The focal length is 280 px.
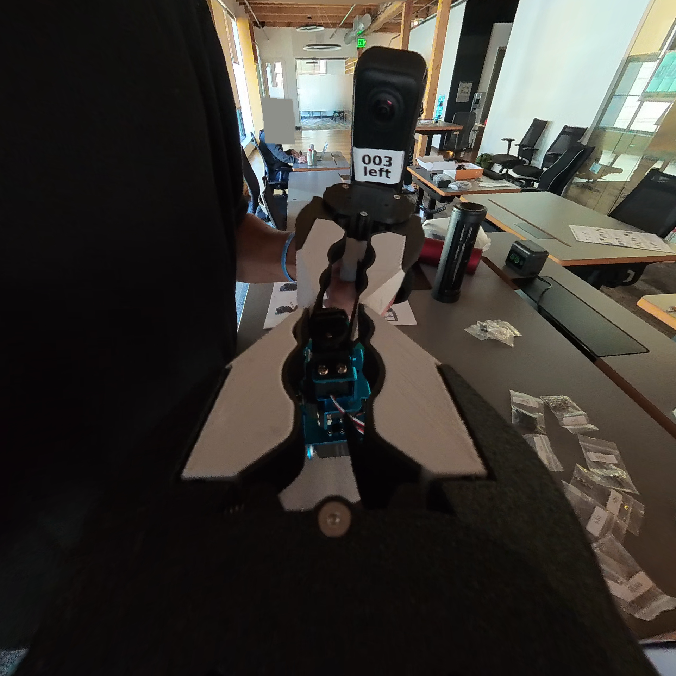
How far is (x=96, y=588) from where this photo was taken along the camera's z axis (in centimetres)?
4.6

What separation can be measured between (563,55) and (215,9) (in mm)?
5250

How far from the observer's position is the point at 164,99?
0.191 meters

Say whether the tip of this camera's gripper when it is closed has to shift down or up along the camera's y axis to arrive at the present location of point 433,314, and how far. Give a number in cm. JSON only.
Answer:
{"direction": "up", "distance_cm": 3.1}

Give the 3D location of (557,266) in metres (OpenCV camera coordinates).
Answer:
(0.547, -0.177, 0.705)

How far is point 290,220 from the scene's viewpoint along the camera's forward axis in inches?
74.12

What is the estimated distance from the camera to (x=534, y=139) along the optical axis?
4.792 metres

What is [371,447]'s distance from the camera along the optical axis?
7.3cm

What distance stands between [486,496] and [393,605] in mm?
29

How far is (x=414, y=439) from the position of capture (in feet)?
0.231

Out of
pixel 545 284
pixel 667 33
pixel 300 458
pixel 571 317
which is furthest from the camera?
pixel 667 33

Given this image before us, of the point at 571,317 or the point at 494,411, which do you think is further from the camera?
the point at 571,317

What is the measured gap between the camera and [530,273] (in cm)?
65.3

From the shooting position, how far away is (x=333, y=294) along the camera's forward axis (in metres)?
0.245

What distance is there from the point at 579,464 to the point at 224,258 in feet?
1.519

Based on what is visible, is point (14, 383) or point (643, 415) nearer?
point (14, 383)

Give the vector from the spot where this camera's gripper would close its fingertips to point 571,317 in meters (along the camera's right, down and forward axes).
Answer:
(0.450, -0.025, 0.394)

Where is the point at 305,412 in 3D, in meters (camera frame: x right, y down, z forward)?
(-0.019, 0.043, 0.163)

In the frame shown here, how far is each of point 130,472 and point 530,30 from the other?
7804mm

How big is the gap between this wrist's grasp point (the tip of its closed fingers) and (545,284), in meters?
0.680

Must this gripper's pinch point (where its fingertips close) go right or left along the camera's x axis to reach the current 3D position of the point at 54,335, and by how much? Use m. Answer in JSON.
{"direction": "left", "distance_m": 0.167}

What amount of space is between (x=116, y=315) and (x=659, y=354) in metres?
0.738

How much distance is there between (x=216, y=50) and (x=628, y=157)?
5.513 meters

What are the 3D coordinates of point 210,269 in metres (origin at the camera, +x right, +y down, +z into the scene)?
(-0.123, -0.066, 0.273)

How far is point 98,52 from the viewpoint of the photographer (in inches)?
6.00

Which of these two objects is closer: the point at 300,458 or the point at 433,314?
the point at 300,458

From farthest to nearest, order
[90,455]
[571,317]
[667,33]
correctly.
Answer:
[667,33] > [571,317] > [90,455]
